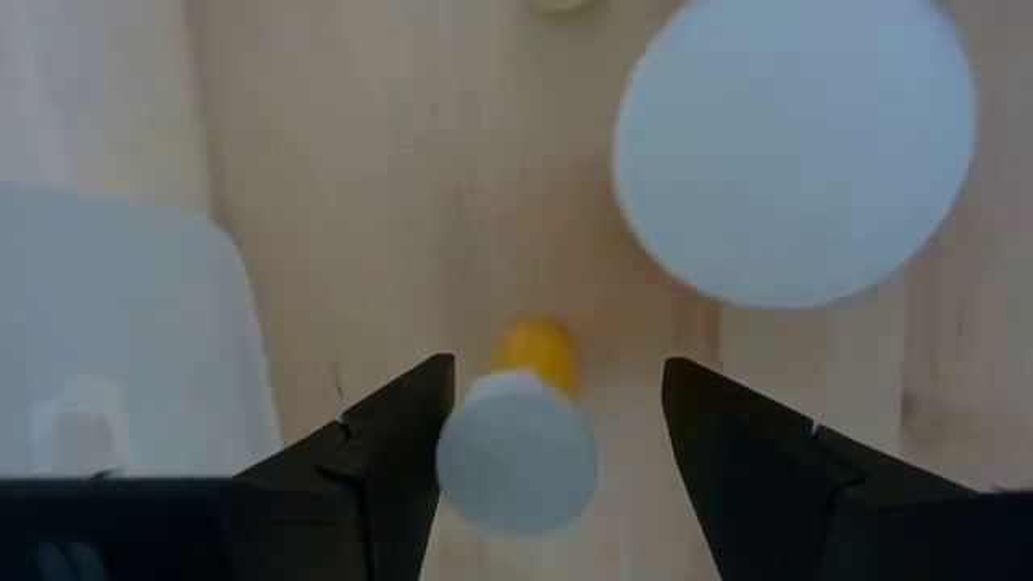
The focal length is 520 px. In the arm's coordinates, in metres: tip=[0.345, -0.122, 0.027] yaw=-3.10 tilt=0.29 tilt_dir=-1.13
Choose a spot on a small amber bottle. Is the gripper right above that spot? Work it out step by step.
Small amber bottle: pixel (517, 444)
Where the gripper would land: (569, 387)
Offset right in the image ~ -0.007 m
Offset up in the image ~ -0.004 m
Image right, in the arm's axes = (cos(yaw), sin(yaw)) = (cos(-3.10), sin(-3.10)) = (-0.999, -0.042)
Image up, in the arm's axes = (-sin(yaw), cos(yaw)) = (0.042, -0.999)
Move = offset right * image right + offset up * image up = -0.007 * (-0.999, -0.042) + (-0.004) * (0.042, -0.999) = (0.007, 0.004) m
New position = tip + move = (0.345, -0.122) + (0.007, 0.004) = (0.352, -0.118) m
Distance to move = sqrt(0.007**2 + 0.004**2) = 0.008 m
Lined up (within 0.02 m)? 0.008 < 0.02, so yes
